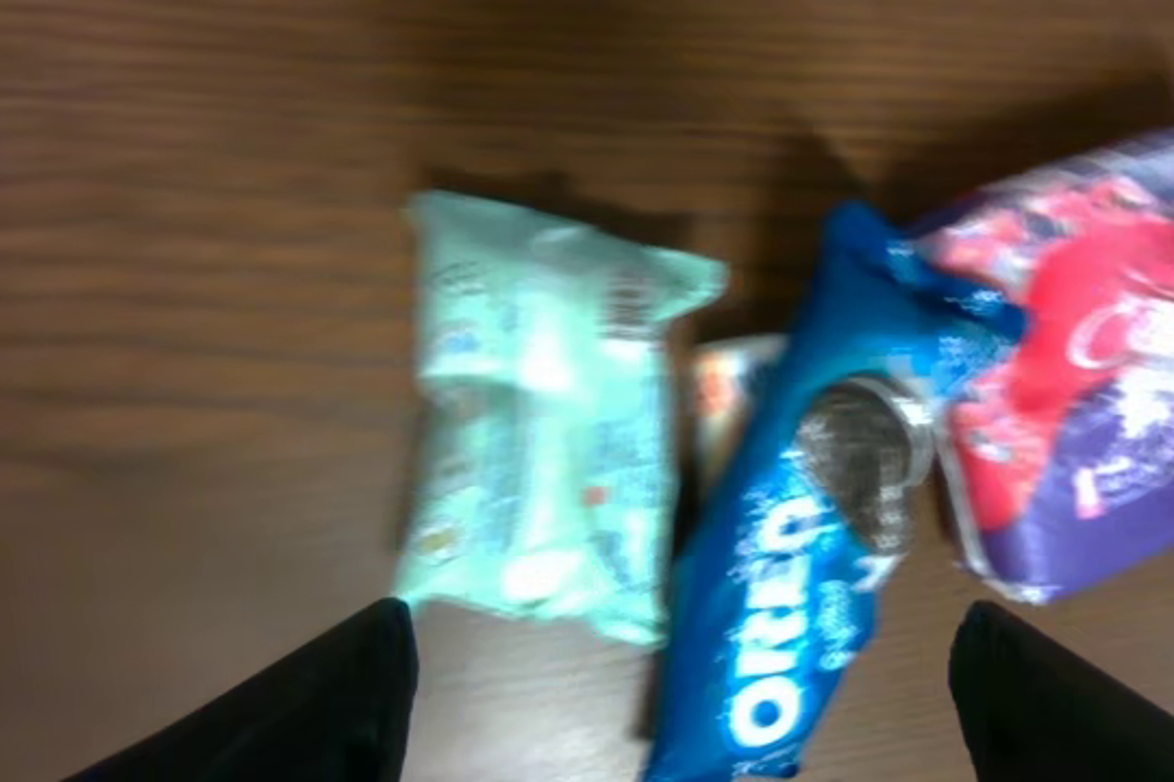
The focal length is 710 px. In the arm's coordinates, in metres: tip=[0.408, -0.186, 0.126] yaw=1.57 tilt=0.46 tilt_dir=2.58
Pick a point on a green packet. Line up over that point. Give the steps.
Green packet: at (551, 303)
Going straight down, the gripper lands at: (579, 485)
Error right in the image: about -0.007 m
Error up in the image: about 0.050 m
Image right, in the arm's axes = (cos(yaw), sin(yaw)) = (cos(1.57), sin(1.57)) = (0.001, 1.000)
Image up, in the arm's axes = (-sin(yaw), cos(yaw)) = (-1.000, 0.001)
Move = error right * image right + error up * image up = -0.007 * (0.001, 1.000) + 0.050 * (-1.000, 0.001) = (-0.050, -0.007) m
Target = tip + move = (0.408, -0.186) + (-0.050, -0.007) = (0.358, -0.193) m
Length of the move = sqrt((-0.050)^2 + (-0.007)^2) = 0.050 m
Already lined up (within 0.02 m)? 0.050 >= 0.02, so no
